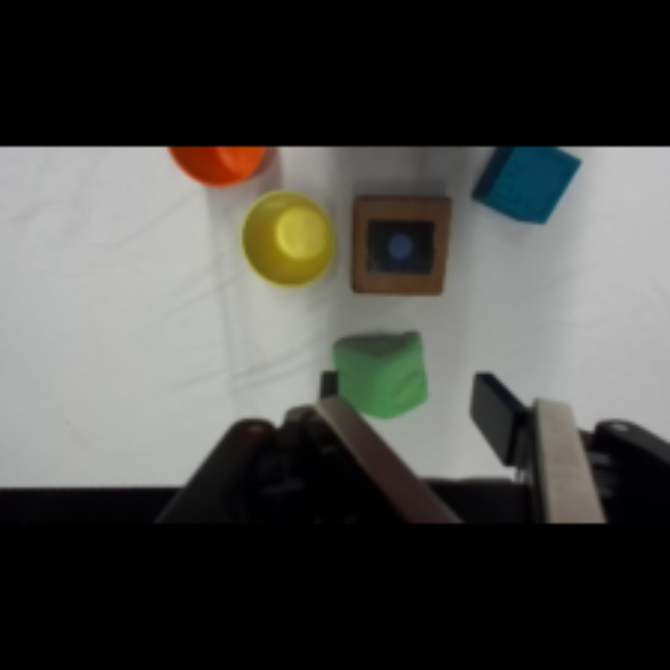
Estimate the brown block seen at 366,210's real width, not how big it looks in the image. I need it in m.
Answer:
0.085 meters
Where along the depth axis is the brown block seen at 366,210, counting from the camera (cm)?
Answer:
32.4 centimeters
